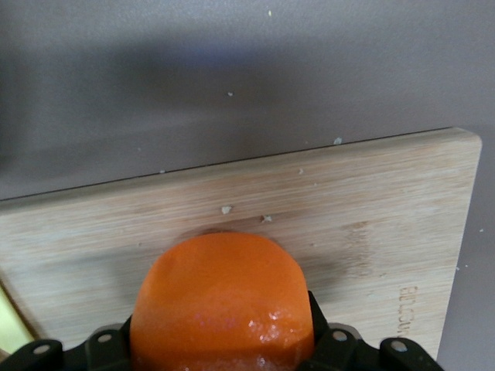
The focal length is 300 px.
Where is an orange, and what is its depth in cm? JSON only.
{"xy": [222, 304], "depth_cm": 10.6}
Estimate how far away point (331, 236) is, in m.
0.15
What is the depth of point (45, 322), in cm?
15.9
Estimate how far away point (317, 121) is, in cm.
13.5
